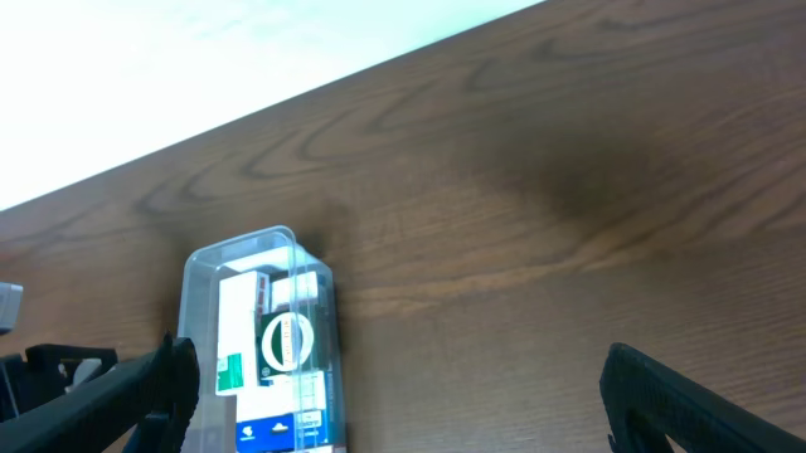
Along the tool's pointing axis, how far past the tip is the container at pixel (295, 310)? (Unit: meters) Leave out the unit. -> 0.265
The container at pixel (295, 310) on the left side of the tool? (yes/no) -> yes
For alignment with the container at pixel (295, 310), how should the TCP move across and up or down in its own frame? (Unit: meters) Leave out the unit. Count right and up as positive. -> (-0.106, -0.177)
